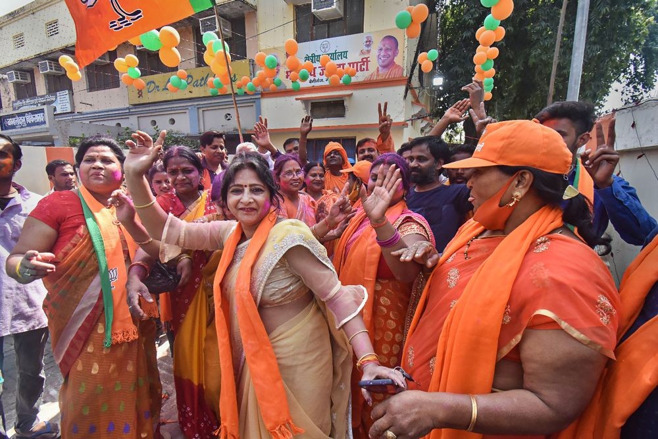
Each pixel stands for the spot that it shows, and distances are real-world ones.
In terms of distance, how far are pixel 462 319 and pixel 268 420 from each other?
3.29ft

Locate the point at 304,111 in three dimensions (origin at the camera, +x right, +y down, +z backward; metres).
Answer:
(-0.82, -3.69, -11.28)

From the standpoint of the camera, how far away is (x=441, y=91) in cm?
1088

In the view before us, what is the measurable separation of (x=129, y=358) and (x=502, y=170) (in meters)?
2.29

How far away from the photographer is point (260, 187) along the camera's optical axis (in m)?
1.74

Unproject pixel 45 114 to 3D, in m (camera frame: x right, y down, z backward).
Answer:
(-10.77, -3.98, -12.53)

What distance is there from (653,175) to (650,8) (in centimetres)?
990

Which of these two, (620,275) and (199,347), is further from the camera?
(620,275)

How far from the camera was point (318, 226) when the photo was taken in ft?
7.73

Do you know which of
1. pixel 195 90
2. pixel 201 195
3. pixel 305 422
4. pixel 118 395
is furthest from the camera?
pixel 195 90

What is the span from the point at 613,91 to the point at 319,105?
30.8 feet

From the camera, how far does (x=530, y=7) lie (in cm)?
876

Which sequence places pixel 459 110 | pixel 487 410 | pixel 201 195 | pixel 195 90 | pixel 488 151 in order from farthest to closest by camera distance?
pixel 195 90, pixel 459 110, pixel 201 195, pixel 488 151, pixel 487 410

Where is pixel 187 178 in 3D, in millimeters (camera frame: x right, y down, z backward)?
(-1091, -320, -2547)

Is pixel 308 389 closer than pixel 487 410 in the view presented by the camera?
No

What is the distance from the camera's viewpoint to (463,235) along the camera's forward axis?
1547 mm

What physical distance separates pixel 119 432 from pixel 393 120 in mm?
9730

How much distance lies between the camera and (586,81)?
8516 mm

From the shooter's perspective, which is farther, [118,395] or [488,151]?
[118,395]

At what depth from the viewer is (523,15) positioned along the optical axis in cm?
857

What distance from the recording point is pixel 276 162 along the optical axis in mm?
3268

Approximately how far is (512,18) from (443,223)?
29.3 ft

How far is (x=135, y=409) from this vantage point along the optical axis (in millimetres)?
2035
